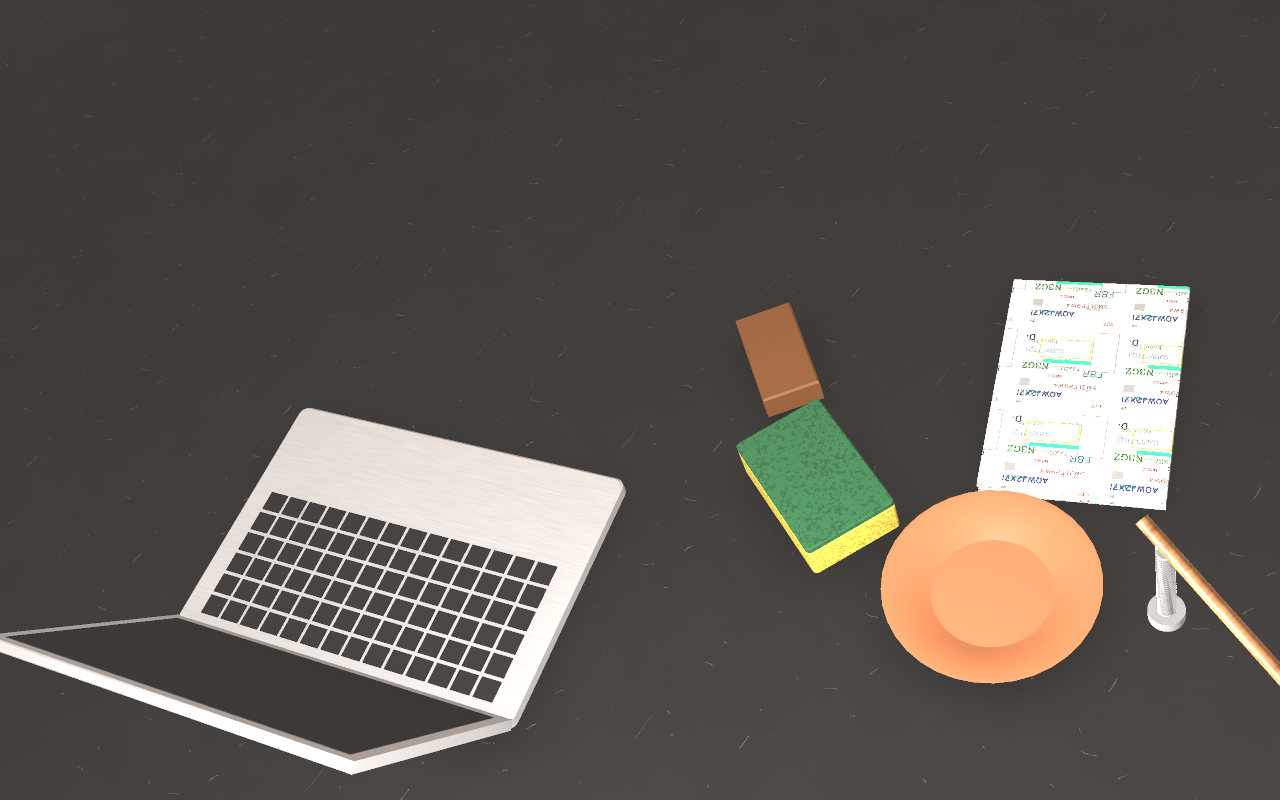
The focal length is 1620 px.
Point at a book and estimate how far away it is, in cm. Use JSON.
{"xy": [1087, 393], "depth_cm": 114.1}
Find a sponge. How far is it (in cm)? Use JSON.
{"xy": [818, 485], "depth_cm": 112.6}
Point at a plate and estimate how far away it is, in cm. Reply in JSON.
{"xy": [992, 586], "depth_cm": 108.1}
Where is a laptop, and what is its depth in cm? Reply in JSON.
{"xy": [363, 598], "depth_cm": 120.1}
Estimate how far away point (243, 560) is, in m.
1.253
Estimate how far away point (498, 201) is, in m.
1.426
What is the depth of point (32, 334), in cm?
148.9
